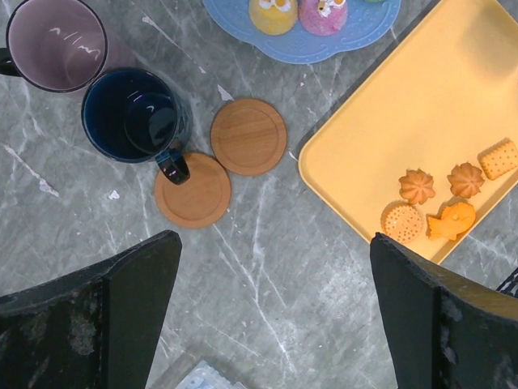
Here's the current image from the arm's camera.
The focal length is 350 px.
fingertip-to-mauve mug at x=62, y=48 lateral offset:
23.7 centimeters to the left
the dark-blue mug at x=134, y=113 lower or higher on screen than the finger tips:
higher
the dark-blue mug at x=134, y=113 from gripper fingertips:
32.3 centimeters
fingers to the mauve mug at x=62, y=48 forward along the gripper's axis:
27.3 centimeters
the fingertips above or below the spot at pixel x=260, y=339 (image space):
above
